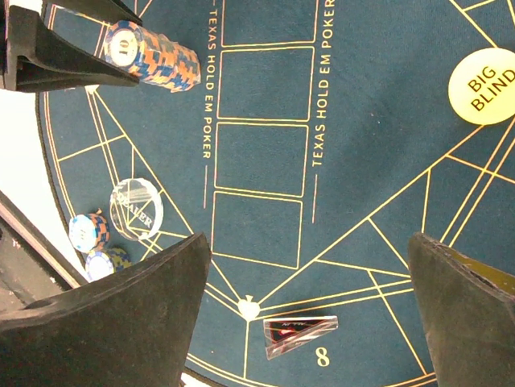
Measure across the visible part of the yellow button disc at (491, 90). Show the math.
Physical size ~ 5.0 cm
Opposite edges: (473, 53), (505, 118)
Size in the image = sqrt((505 - 473)**2 + (118 - 53)**2) = 72 px
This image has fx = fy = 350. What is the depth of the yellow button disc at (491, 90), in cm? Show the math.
Depth = focal length * physical size / size in the image = 350 * 5.0 / 72 = 24.3 cm
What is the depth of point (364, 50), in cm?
26.6
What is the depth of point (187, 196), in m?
0.337
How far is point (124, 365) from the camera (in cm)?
8.2
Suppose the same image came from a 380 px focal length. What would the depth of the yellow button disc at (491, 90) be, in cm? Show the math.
Depth = focal length * physical size / size in the image = 380 * 5.0 / 72 = 26.4 cm
